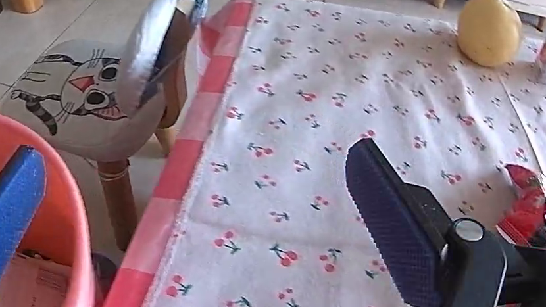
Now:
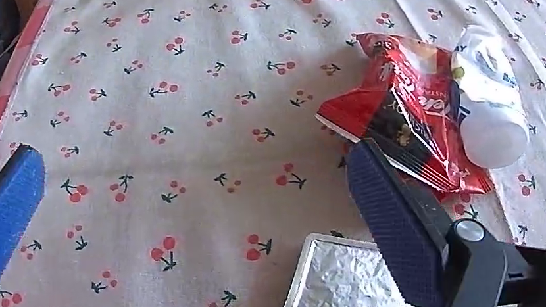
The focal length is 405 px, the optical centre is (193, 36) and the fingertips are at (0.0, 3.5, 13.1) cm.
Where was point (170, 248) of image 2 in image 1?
out of view
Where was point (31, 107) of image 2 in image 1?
[231, 161]
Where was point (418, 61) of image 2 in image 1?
out of view
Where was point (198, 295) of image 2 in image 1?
out of view
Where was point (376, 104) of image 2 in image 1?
[535, 226]
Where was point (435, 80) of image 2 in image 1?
out of view
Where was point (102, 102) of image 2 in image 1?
[306, 175]
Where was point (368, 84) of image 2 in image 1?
[524, 208]
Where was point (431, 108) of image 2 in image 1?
out of view
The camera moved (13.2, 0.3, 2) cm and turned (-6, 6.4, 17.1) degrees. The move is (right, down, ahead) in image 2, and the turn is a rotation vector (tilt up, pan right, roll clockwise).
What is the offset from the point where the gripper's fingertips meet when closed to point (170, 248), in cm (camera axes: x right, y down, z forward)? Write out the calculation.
Same point in image 1: out of view, so can't triangulate
Depth: about 17.9 cm
Right of the camera: about -1.2 cm
Down from the camera: about 10.4 cm
Offset = (right, down, depth) - fingertips = (-1.2, 10.4, 17.9) - (0.0, 3.5, 13.1) = (-1.2, 6.9, 4.8) cm
Between the fingers? no
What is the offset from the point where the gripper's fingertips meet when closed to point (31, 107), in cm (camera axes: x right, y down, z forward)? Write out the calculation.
Same point in image 1: (231, 161)
Lens distortion: too large to triangulate
Depth: about 26.7 cm
Right of the camera: about -11.5 cm
Down from the camera: about 5.0 cm
Offset = (right, down, depth) - fingertips = (-11.5, 5.0, 26.7) - (0.0, 3.5, 13.1) = (-11.5, 1.5, 13.6) cm
Between the fingers? no
